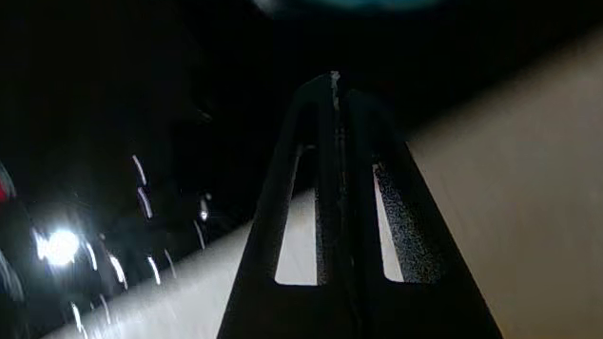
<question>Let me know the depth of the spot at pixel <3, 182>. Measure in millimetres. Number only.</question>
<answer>247</answer>
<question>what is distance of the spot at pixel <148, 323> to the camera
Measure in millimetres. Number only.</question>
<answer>265</answer>
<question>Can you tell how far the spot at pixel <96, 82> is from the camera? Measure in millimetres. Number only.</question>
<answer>245</answer>
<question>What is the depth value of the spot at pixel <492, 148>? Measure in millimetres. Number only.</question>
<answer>269</answer>
